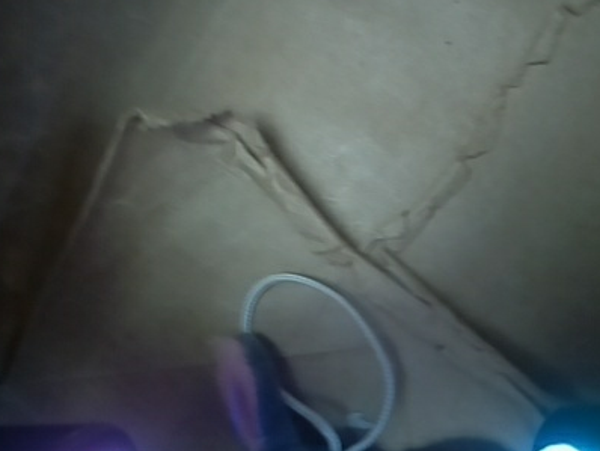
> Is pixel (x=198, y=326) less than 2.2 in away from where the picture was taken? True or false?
false
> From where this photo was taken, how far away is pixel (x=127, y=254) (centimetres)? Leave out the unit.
12.0
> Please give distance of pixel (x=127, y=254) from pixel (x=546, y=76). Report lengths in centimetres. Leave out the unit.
10.2
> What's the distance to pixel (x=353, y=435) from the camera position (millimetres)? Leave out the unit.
110
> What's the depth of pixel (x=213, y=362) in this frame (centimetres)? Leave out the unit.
11.8
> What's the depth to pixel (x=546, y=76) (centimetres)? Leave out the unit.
10.4
